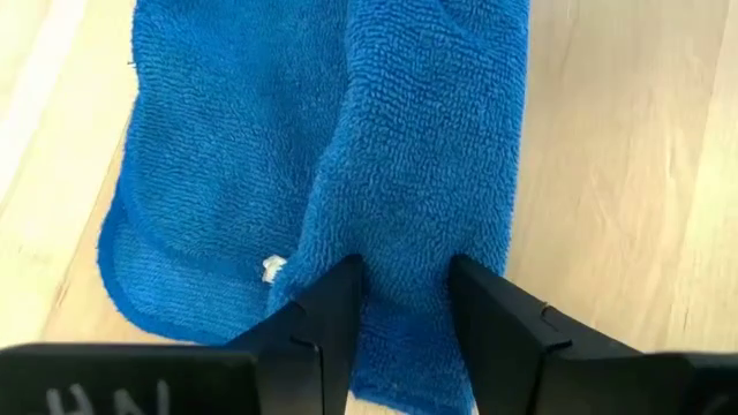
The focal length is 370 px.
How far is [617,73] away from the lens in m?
0.107

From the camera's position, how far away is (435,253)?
0.097m

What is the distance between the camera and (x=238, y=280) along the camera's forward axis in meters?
0.106

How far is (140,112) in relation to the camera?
0.110 m

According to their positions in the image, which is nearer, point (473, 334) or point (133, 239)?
point (473, 334)

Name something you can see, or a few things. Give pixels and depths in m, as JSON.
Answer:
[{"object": "blue towel", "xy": [382, 150], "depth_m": 0.098}]

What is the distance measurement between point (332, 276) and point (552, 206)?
6.4 cm

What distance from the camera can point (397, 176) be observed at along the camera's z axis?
0.098m

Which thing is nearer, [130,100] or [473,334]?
[473,334]

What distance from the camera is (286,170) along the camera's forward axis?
108 mm

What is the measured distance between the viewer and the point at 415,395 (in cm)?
9.7

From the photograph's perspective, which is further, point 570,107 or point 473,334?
point 570,107

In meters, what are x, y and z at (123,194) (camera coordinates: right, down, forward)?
(-0.073, -0.005, 0.109)

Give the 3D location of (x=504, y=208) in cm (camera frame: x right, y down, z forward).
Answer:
(3.4, -0.1, 9.6)

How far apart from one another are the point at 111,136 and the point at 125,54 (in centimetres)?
2.8

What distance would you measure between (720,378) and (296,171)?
0.095 m

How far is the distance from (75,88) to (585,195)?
0.526ft

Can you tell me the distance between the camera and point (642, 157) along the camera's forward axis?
103 millimetres
